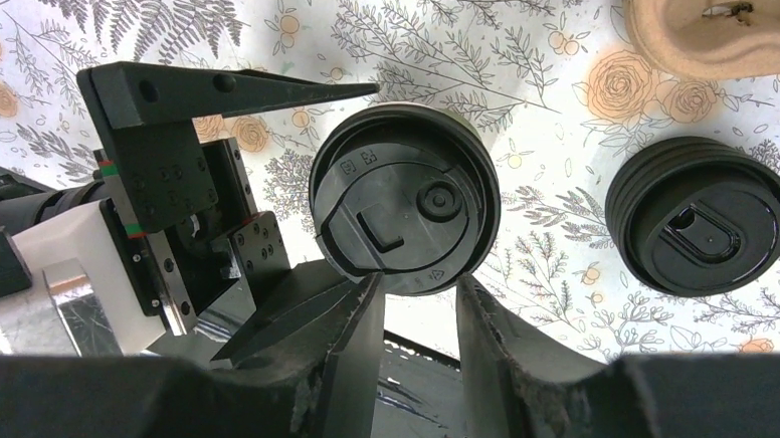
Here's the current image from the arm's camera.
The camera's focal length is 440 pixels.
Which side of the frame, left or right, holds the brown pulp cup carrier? Right
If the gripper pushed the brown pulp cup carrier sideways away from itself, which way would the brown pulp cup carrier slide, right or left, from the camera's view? Right
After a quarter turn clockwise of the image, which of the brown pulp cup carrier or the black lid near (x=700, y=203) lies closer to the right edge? The brown pulp cup carrier
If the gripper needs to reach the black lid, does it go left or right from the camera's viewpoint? Right
